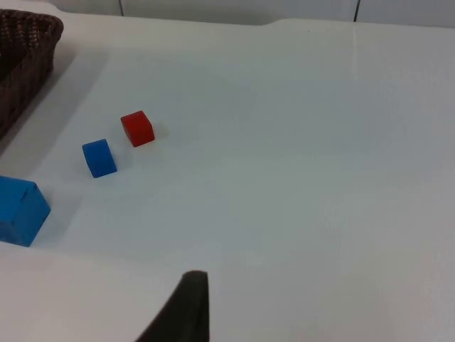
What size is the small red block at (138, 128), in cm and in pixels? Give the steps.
Real size ~ 3.9 cm
Endpoints: (132, 113), (144, 143)
Size in the image = sqrt((144 - 132)**2 + (143 - 113)**2) = 32 px
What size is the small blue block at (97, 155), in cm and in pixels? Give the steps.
Real size ~ 3.9 cm
Endpoints: (93, 142), (104, 174)
Size in the image = sqrt((104 - 93)**2 + (174 - 142)**2) = 34 px
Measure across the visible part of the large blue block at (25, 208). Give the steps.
Real size ~ 6.7 cm
Endpoints: (25, 180), (25, 246)
Size in the image = 246 - 180 = 66 px
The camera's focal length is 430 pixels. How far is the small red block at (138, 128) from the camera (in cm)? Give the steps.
Distance from the camera = focal length * real size / size in the image = 430 * 3.9 / 32 = 52.4 cm
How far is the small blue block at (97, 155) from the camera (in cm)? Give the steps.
Distance from the camera = focal length * real size / size in the image = 430 * 3.9 / 34 = 49.3 cm
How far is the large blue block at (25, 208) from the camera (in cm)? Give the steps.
Distance from the camera = focal length * real size / size in the image = 430 * 6.7 / 66 = 43.7 cm
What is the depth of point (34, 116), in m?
0.584
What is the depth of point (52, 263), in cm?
43.9
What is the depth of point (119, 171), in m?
0.517
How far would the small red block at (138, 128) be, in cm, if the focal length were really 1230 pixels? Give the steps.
Distance from the camera = focal length * real size / size in the image = 1230 * 3.9 / 32 = 149.9 cm
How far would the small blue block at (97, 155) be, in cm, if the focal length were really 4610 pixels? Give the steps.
Distance from the camera = focal length * real size / size in the image = 4610 * 3.9 / 34 = 528.8 cm
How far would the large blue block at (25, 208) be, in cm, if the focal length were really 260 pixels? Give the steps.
Distance from the camera = focal length * real size / size in the image = 260 * 6.7 / 66 = 26.4 cm
